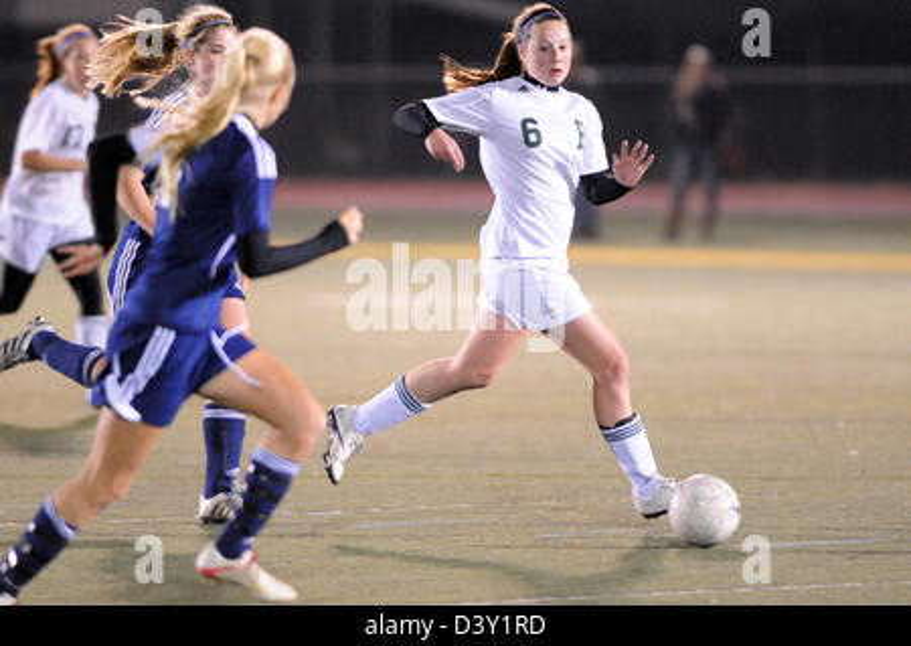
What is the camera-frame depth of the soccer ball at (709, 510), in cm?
1347.7
